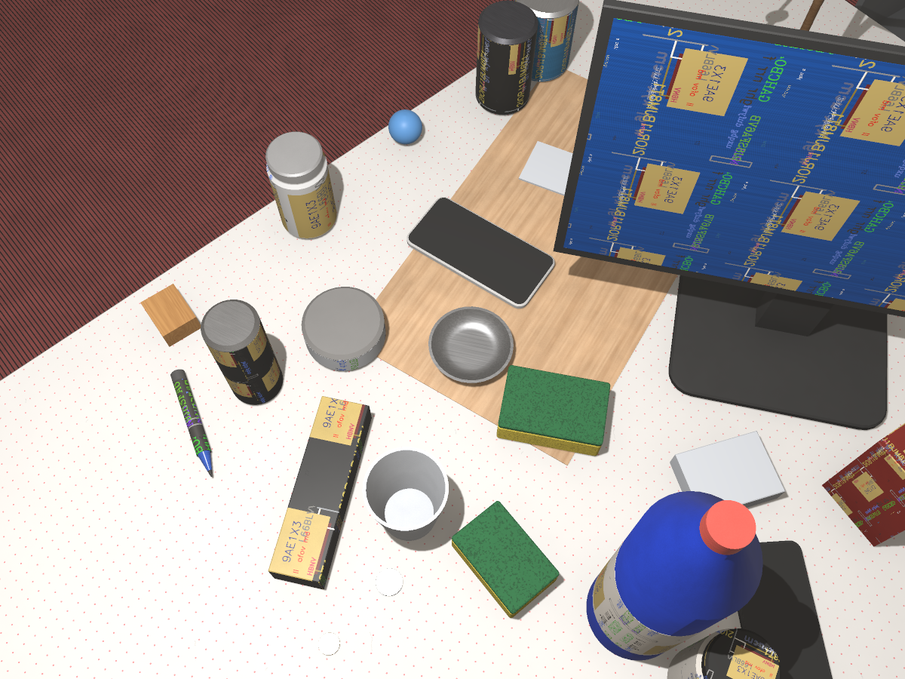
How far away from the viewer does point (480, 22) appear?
3.196ft

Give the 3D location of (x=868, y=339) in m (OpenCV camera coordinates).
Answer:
(0.436, 0.000, 0.927)

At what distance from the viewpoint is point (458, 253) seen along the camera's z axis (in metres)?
0.97

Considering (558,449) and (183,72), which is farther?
(183,72)

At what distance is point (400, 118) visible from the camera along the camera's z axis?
3.339 feet

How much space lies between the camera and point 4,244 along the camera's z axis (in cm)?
181.9

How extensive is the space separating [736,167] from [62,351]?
69.1 cm

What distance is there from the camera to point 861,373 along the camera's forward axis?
2.982 ft

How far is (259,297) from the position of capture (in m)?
0.96

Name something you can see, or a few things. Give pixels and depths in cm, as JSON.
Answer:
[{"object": "jar", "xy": [301, 184], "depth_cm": 90.1}]

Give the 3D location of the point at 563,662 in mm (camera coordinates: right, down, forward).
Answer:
(100, 290, 794)

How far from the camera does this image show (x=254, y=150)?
192.8cm

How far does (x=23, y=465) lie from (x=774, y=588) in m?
0.73

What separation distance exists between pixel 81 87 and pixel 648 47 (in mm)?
1737

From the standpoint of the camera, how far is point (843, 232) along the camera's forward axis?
2.455 ft

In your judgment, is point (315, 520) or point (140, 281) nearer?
point (315, 520)

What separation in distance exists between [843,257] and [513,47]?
41.6 centimetres

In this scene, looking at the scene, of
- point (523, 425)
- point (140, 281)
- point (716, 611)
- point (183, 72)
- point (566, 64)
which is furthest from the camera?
point (183, 72)
